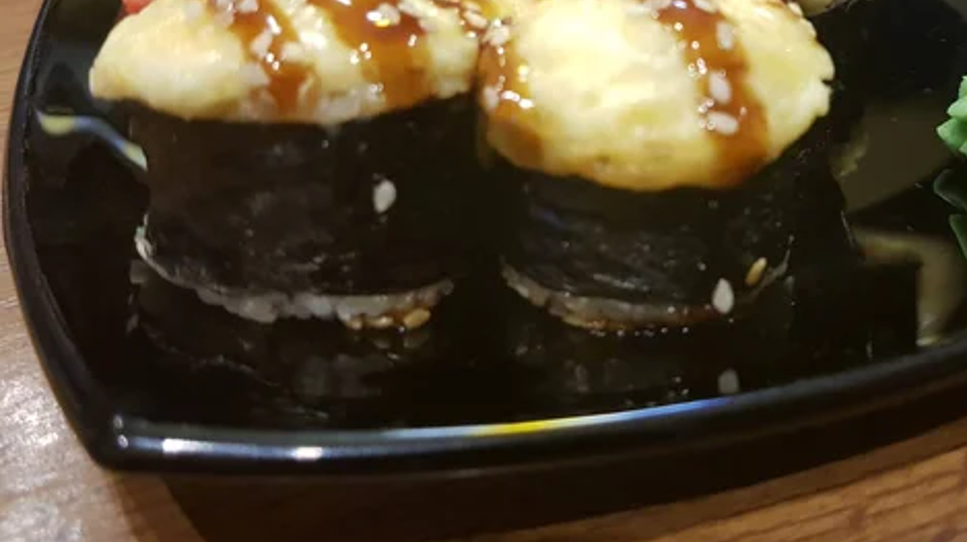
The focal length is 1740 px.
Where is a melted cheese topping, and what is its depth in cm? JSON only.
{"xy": [289, 46], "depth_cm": 21.1}
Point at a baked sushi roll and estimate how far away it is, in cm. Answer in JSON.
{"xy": [302, 141], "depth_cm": 21.4}
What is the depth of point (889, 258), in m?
0.230
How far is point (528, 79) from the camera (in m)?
0.216
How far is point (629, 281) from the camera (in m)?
0.219
